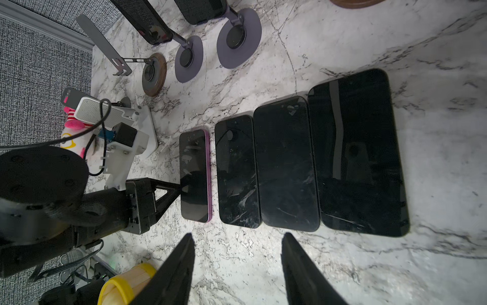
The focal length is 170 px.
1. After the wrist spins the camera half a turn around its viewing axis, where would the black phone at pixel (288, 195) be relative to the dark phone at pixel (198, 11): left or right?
Left
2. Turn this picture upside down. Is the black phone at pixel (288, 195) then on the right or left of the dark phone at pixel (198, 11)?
Left
